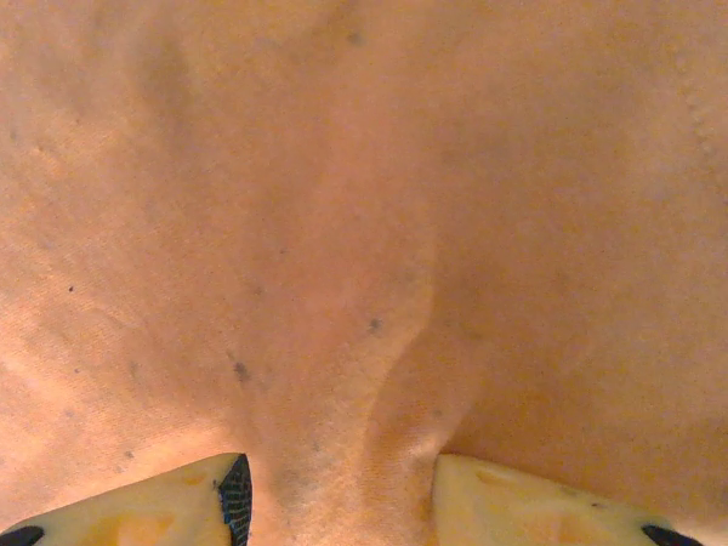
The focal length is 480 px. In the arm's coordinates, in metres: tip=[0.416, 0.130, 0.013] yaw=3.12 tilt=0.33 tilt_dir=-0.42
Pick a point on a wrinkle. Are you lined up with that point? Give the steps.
Wrinkle: at (401, 364)
Spot straight below the gripper: (347, 466)
Error right in the picture ≈ 0.009 m
Error up in the picture ≈ 0.024 m
Picture right, in the arm's axes = (cos(yaw), sin(yaw)) = (cos(3.12), sin(3.12)) = (-1.000, 0.022)
Picture up, in the arm's axes = (-sin(yaw), cos(yaw)) = (-0.022, -1.000)
Move = error right × picture right + error up × picture up = 0.009 × (-1.000, 0.022) + 0.024 × (-0.022, -1.000) = (-0.010, -0.024) m
Target = tip + move = (0.416, 0.130) + (-0.010, -0.024) = (0.406, 0.106) m
Distance to move = √((-0.010)² + (-0.024)²) = 0.026 m
Lined up (within 0.02 m)? 0.026 ≥ 0.02, so no
